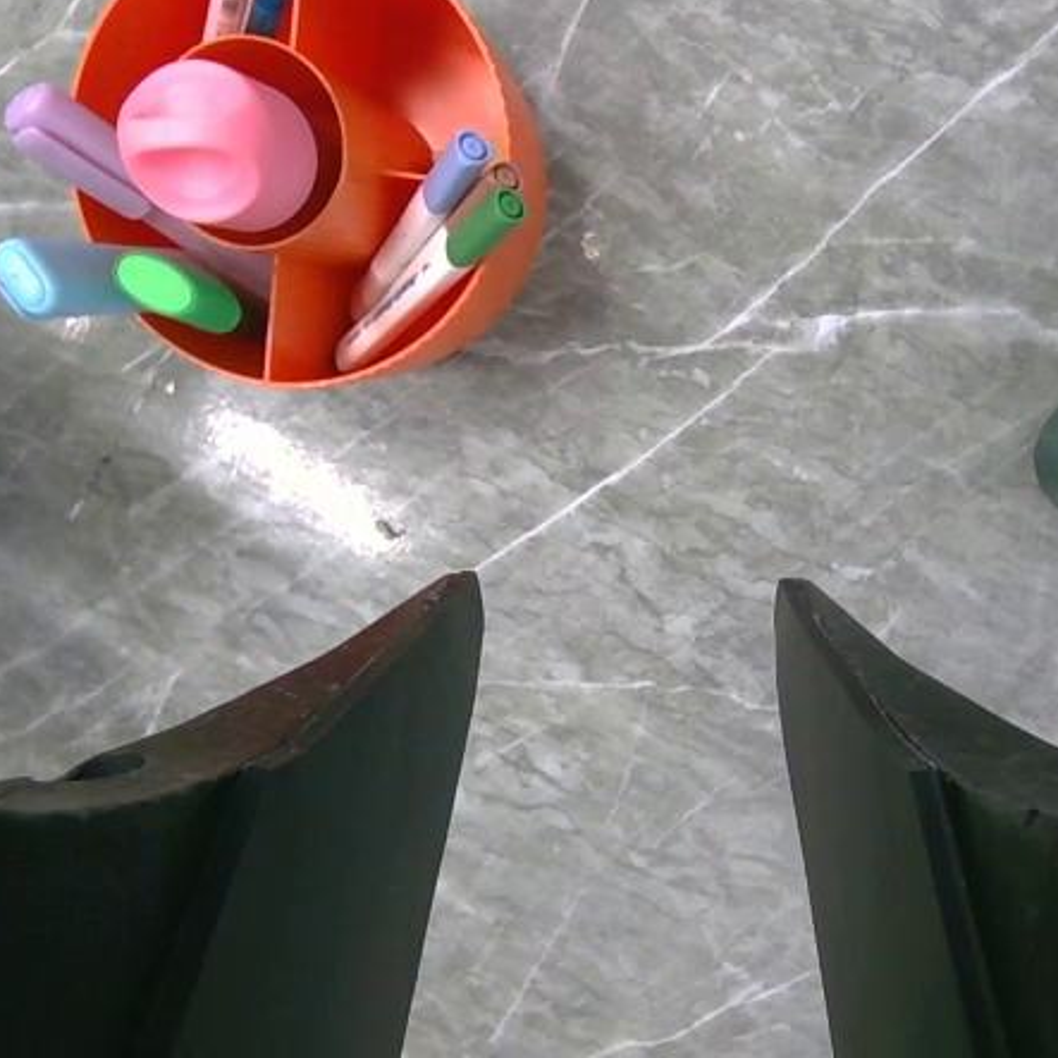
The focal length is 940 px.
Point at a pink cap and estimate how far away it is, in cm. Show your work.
Position in the image: (216, 144)
Edges: (185, 217), (250, 77)
Apparent size = √((250 - 185)² + (217 - 77)²) = 154 px
Actual size ≈ 4.1 cm
Depth = focal length · actual size / apparent size = 940 · 4.1 / 154 = 25.0 cm
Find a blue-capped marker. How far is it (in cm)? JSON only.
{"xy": [46, 275], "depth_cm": 26.1}
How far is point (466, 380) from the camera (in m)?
0.402
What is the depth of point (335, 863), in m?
0.085
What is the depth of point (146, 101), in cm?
24.5
